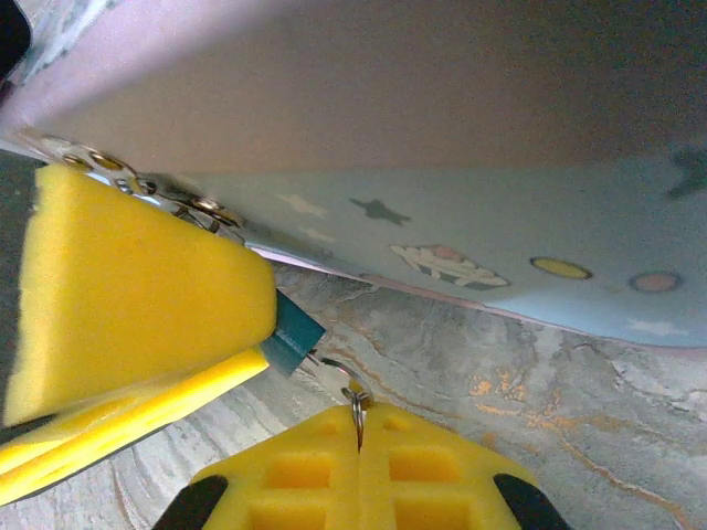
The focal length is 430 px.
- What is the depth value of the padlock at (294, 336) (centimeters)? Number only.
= 8.1
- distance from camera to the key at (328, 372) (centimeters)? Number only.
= 12.6
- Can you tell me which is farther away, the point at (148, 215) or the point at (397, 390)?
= point at (397, 390)
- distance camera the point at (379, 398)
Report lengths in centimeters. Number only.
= 11.6
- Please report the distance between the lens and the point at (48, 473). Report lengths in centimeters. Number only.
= 8.1
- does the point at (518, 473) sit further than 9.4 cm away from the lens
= Nope.
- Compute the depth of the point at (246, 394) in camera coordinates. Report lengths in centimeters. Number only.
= 13.8
